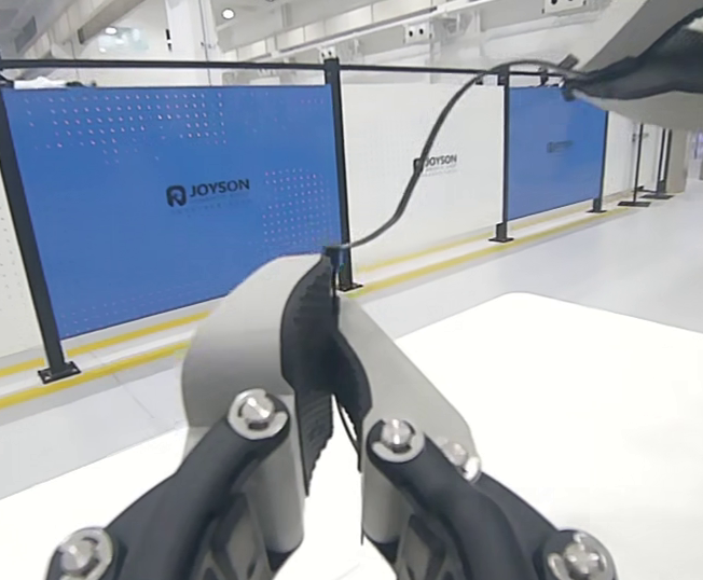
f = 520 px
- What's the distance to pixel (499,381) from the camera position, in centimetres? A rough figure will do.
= 54
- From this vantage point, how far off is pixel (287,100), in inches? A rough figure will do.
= 92
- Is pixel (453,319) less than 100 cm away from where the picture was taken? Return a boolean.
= true
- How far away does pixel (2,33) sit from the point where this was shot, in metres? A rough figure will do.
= 6.09
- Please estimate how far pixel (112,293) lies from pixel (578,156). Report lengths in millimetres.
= 3397
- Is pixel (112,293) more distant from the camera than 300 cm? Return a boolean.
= false
